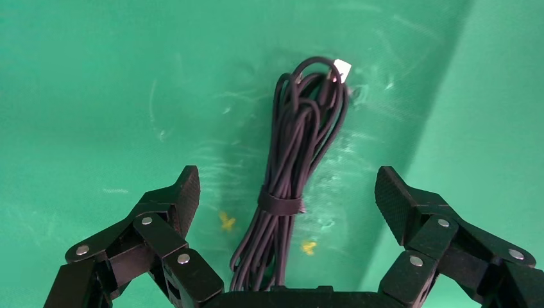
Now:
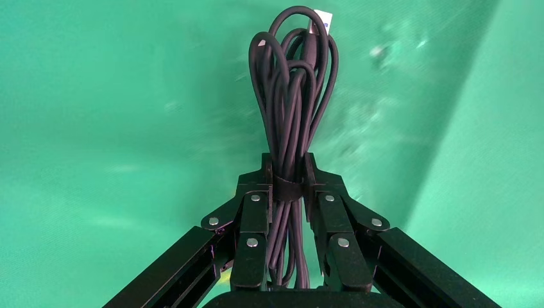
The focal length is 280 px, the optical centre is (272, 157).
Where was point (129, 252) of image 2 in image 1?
hidden
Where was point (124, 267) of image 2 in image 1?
hidden
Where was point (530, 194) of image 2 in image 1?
[486, 220]
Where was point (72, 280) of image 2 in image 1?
hidden
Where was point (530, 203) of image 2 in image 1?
[487, 227]
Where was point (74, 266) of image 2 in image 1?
hidden
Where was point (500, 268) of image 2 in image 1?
hidden
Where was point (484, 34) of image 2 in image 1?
[442, 80]
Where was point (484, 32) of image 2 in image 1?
[442, 78]
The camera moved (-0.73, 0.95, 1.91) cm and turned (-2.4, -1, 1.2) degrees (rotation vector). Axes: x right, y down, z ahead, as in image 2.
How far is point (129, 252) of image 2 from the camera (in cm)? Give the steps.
In image 1: hidden, so can't triangulate
Estimated depth ≈ 19.6 cm
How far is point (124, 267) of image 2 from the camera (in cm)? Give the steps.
In image 1: hidden, so can't triangulate
Estimated depth ≈ 19.9 cm
